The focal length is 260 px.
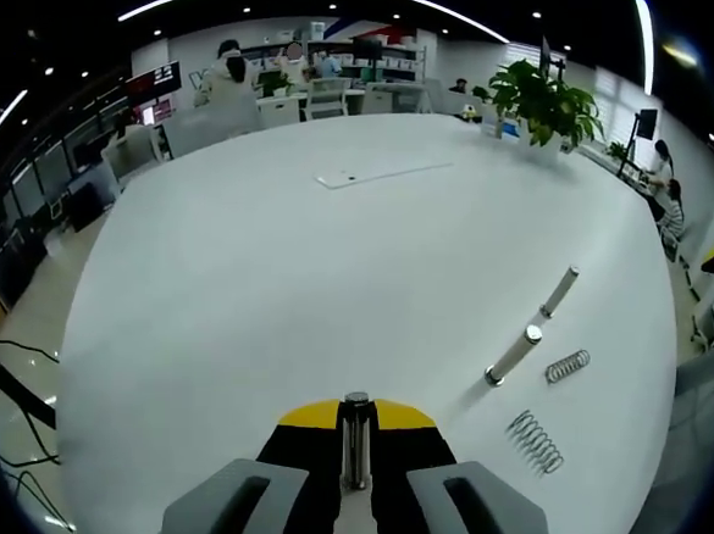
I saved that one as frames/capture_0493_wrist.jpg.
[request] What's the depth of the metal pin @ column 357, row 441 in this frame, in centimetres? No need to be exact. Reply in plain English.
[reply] It's roughly 11 centimeters from the lens.
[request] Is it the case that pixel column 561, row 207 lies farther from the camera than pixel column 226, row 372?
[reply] Yes.
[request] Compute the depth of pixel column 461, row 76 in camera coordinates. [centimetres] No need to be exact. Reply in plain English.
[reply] Pixel column 461, row 76 sits about 470 centimeters away.
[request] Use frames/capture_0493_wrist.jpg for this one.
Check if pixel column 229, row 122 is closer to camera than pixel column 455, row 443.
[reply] No.
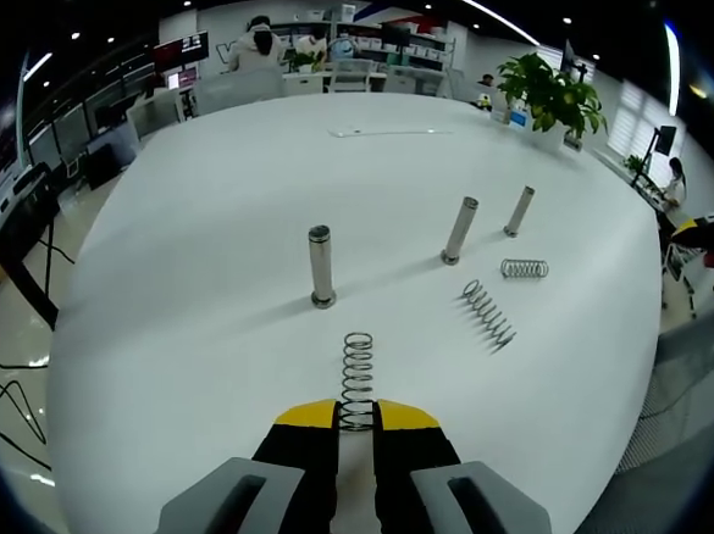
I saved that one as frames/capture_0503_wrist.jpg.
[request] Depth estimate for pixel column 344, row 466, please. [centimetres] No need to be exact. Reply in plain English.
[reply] Its depth is about 10 centimeters.
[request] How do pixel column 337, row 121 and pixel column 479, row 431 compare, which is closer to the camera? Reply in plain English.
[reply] Pixel column 479, row 431, by the look of it.
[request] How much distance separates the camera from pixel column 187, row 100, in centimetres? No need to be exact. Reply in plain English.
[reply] Somewhere near 202 centimeters.
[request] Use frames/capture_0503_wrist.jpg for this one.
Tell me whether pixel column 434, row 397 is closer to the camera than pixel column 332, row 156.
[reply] Yes.
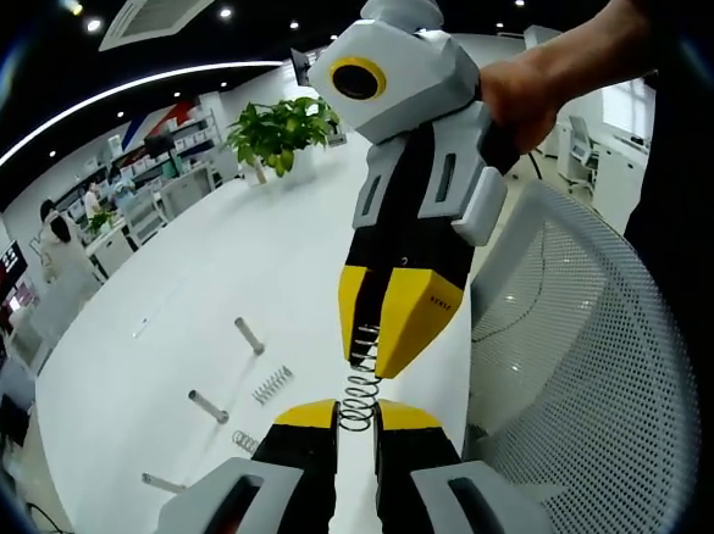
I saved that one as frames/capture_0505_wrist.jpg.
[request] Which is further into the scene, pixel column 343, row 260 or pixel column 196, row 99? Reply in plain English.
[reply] Pixel column 196, row 99, it's more distant.
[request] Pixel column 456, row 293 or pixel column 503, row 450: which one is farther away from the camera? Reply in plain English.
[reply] It would be pixel column 503, row 450.
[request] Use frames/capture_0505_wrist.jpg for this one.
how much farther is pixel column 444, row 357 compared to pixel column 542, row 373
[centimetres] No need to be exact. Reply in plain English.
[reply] Depth difference is 7 centimeters.
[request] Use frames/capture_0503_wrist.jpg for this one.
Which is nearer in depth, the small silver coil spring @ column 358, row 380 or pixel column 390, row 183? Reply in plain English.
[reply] The nearer one is the small silver coil spring @ column 358, row 380.
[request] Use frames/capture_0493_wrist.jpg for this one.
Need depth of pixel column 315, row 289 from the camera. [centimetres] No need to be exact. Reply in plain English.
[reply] 23 centimeters from the camera.
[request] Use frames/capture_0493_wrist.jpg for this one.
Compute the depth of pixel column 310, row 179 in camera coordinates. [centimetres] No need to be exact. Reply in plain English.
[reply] Close to 41 centimeters.
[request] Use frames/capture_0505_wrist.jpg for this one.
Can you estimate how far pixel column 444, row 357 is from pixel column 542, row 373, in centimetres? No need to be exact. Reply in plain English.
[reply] Around 11 centimeters.
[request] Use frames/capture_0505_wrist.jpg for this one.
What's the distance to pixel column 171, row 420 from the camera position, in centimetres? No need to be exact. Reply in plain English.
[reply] It's roughly 22 centimeters from the lens.
